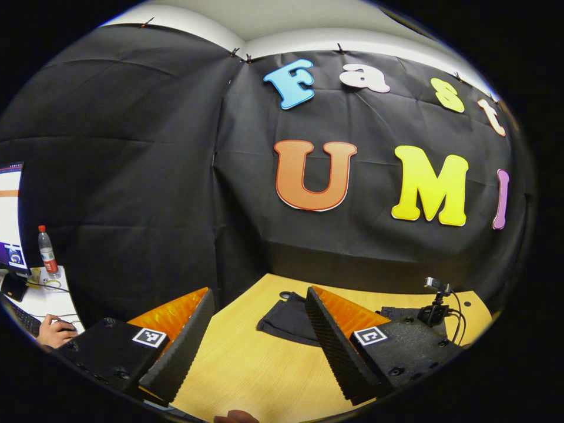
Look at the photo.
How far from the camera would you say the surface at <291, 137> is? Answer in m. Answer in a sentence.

Along the camera's viewing axis, the surface at <291, 137> is 0.743 m out.

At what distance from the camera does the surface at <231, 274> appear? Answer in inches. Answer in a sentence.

Along the camera's viewing axis, the surface at <231, 274> is 33.7 in out.

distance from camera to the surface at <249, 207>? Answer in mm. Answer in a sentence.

The estimated depth of the surface at <249, 207> from the camera is 782 mm.

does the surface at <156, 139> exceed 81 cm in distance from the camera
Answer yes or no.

No.

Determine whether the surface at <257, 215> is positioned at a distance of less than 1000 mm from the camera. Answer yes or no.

Yes.

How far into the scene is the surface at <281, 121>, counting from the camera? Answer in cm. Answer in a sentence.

Looking through the camera, the surface at <281, 121> is about 76.3 cm away.

